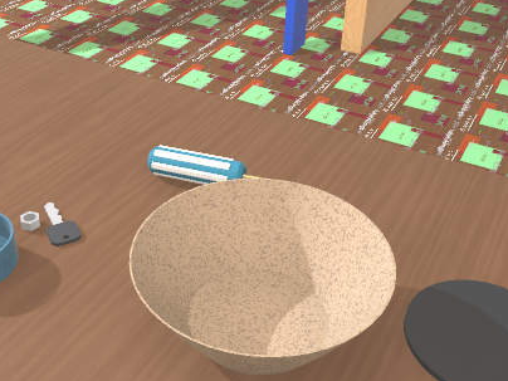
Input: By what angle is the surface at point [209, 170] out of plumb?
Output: about 36°
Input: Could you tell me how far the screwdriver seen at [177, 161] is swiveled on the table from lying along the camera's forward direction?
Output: about 76°
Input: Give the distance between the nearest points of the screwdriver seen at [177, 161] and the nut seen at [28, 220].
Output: about 9 cm
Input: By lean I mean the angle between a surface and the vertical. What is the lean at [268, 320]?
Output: about 90°
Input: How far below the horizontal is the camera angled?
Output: about 36°
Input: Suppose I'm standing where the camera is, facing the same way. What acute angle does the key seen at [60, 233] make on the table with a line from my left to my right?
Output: about 61°
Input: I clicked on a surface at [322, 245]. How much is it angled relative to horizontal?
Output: about 58°
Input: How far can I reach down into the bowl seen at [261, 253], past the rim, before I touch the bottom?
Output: about 5 cm
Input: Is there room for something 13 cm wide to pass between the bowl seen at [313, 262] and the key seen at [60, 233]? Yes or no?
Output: no
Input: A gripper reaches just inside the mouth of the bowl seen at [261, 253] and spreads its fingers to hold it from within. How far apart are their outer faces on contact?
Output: about 15 cm
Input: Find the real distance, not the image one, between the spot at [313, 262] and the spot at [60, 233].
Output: about 18 cm
